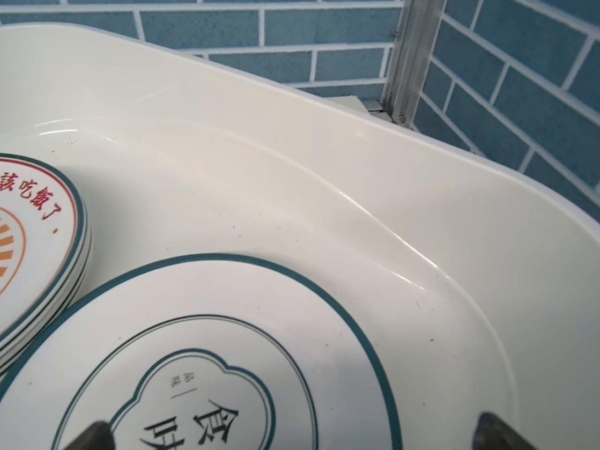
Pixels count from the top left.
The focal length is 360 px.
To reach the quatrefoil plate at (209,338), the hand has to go left.
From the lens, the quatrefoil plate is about 20.5 centimeters away.
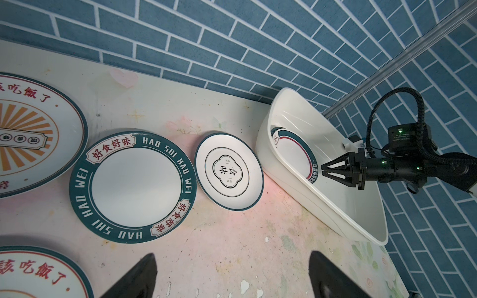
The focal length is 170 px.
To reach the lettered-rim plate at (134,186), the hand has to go left.
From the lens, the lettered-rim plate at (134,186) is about 27.8 centimeters away.
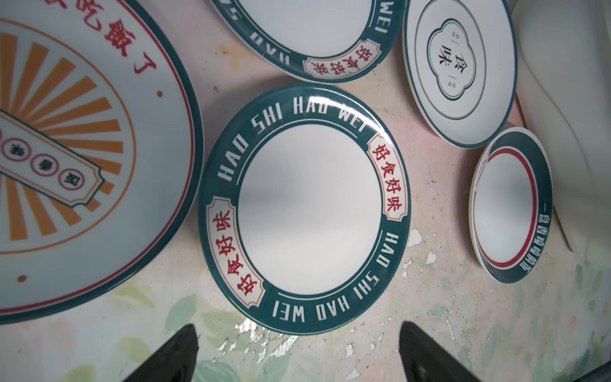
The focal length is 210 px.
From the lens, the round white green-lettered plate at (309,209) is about 18.2 centimeters away.
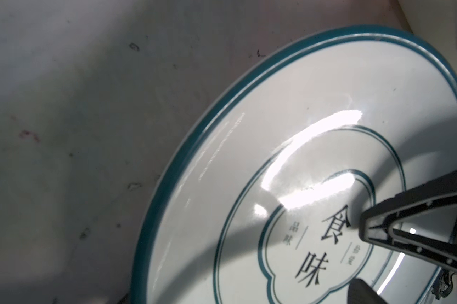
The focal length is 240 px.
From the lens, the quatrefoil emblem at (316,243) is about 12.7 centimeters away.
